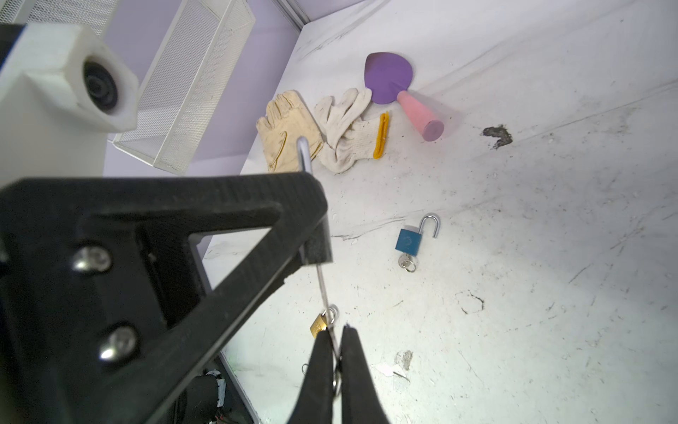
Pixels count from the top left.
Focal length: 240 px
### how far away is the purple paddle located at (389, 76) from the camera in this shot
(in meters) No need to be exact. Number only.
0.37

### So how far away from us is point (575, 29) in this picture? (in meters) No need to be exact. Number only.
0.25

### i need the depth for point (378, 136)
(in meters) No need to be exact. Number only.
0.35

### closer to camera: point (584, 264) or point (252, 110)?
point (584, 264)

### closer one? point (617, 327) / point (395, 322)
point (617, 327)

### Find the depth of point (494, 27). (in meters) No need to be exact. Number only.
0.30

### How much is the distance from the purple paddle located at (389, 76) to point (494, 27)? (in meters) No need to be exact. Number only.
0.14

